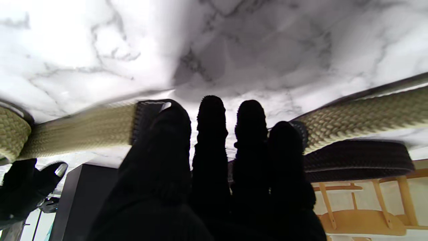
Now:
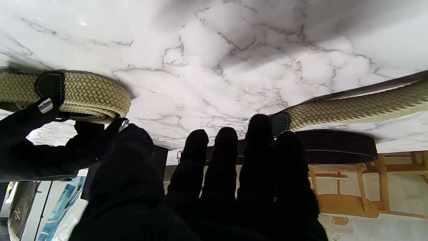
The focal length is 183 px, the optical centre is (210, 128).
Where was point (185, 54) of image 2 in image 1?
[129, 34]
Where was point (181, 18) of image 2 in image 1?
out of view
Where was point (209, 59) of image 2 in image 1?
[173, 43]
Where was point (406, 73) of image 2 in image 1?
out of view
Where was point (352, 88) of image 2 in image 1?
[404, 77]
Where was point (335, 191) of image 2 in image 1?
[351, 207]
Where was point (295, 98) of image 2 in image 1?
[314, 100]
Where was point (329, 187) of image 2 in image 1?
[343, 202]
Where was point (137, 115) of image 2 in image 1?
hidden
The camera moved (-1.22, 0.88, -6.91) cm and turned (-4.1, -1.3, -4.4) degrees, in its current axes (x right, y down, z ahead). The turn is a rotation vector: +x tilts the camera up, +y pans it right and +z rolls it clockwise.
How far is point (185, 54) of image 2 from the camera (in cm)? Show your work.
In image 1: (129, 34)
Lens distortion: small
Corrected for the turn = (129, 34) rotated by (4.1, 1.3, 4.4) degrees = (139, 12)
Shift in x = 139 - 185 = -46 px
Pixels from centre = 139 - 210 = -71 px
Depth = (focal length × move right - pixels from centre × move ahead) / shift = (183 × (-1.22) - (-71) × (-6.91)) / (-46) = (-223.26 - 490.61) / (-46) = -713.87 / (-46) = 15.5 cm
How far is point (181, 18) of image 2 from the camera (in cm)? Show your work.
In image 1: out of view, so can't triangulate
Depth ≈ 12.2 cm
